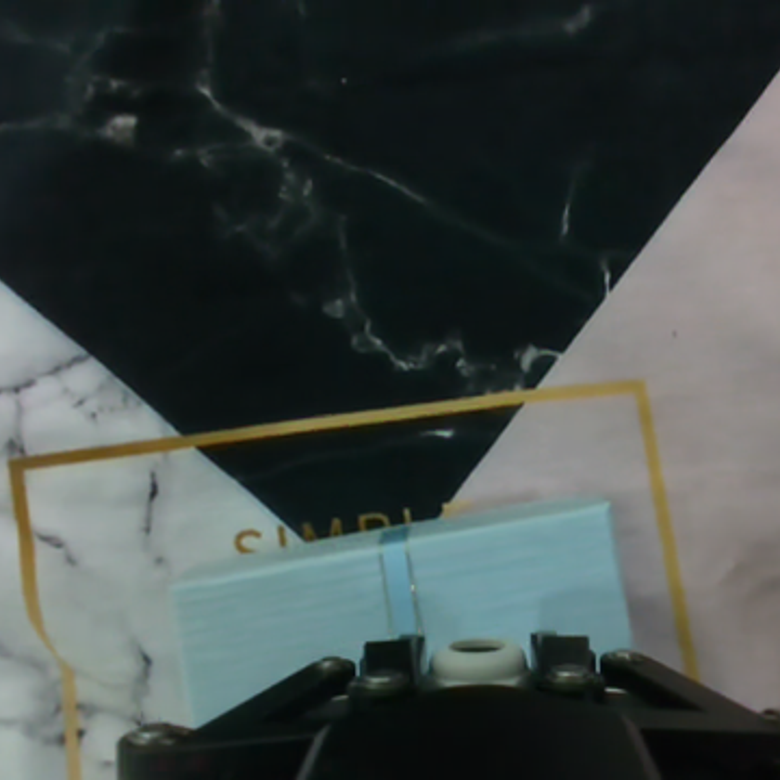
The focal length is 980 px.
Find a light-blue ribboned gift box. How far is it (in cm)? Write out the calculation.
Location: (503, 573)
Endpoints: (180, 647), (619, 567)
Size in pixels = sqrt((619 - 180)^2 + (647 - 567)^2) = 446 px
Actual size ≈ 15.4 cm
Distance = focal length * actual size / size in pixels = 980 * 15.4 / 446 = 33.8 cm
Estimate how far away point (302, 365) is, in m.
0.400
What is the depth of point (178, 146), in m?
0.397
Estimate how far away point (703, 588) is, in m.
0.406
